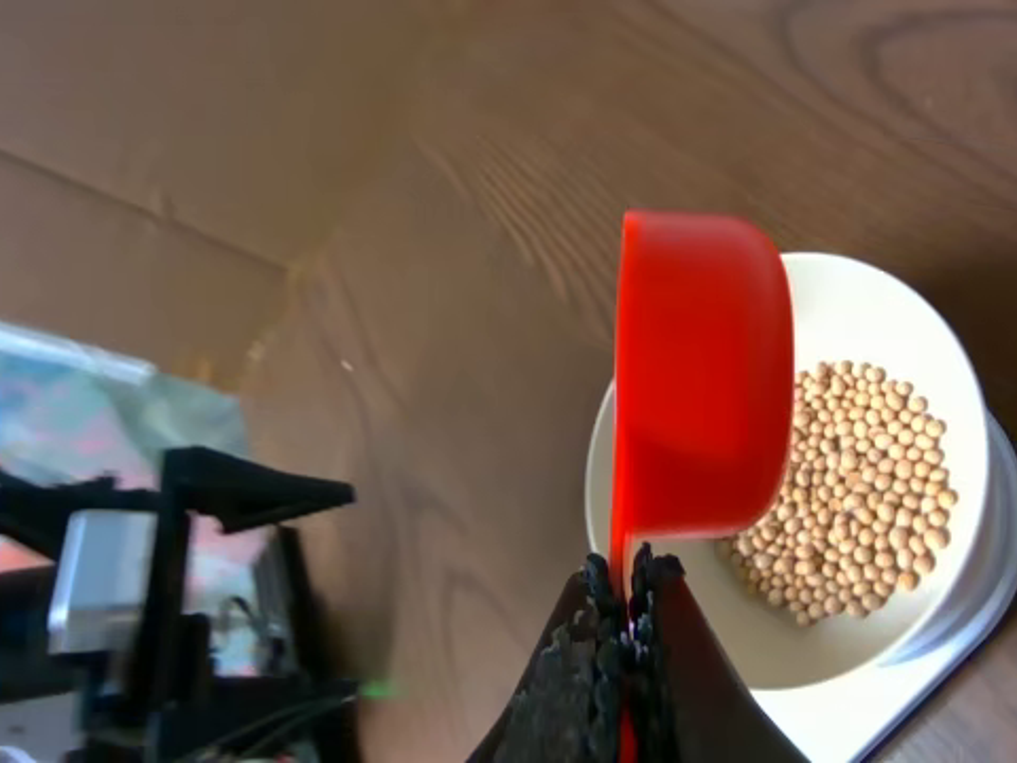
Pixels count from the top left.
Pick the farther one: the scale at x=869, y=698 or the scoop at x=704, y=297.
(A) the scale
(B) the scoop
(A)
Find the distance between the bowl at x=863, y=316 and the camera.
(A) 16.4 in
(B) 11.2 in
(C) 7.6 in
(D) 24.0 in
(B)
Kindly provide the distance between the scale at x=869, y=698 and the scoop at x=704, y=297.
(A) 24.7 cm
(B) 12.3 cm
(A)
